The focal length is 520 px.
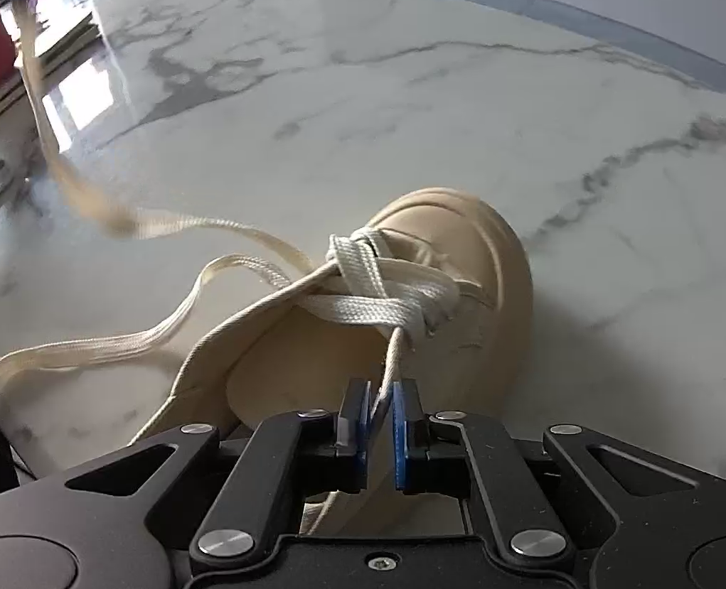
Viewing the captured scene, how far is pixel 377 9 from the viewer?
498 millimetres

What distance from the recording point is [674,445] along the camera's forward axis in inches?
9.15

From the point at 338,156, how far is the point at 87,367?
22.1 centimetres

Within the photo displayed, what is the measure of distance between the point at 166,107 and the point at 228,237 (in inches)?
7.14

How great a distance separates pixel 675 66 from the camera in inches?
42.52

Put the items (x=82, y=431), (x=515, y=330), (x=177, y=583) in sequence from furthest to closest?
(x=82, y=431), (x=515, y=330), (x=177, y=583)

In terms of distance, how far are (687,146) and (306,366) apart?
34.7cm

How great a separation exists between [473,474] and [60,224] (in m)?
0.380

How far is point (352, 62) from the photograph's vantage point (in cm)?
44.0

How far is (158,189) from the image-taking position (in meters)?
0.367

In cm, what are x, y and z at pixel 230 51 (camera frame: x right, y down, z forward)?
(-13.2, -23.7, 47.3)

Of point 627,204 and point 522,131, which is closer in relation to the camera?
point 627,204

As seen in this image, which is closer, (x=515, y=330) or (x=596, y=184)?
(x=515, y=330)

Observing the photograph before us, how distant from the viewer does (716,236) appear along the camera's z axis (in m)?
0.302

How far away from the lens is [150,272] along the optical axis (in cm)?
32.3

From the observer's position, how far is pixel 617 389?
254 mm

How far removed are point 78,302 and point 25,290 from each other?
55 millimetres

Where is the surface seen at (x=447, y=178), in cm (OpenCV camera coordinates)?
(5.6, -7.7, 34.8)

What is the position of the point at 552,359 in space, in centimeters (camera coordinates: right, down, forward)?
(9.9, 3.5, 26.8)

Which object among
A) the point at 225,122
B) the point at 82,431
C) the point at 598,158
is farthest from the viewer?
the point at 225,122

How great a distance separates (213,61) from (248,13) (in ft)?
0.339

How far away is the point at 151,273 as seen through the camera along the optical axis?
0.323m

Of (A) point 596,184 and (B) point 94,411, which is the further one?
(A) point 596,184
